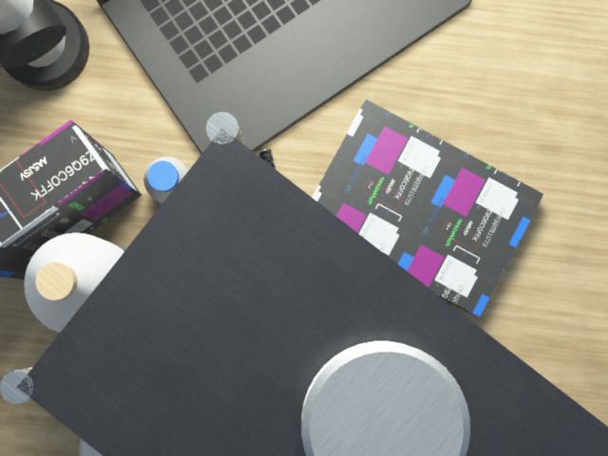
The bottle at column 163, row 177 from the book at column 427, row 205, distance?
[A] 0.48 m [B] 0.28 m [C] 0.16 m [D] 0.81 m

[B] 0.28 m

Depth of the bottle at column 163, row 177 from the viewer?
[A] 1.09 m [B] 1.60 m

[A] 1.09 m

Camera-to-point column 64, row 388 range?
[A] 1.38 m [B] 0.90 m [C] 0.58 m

[C] 0.58 m

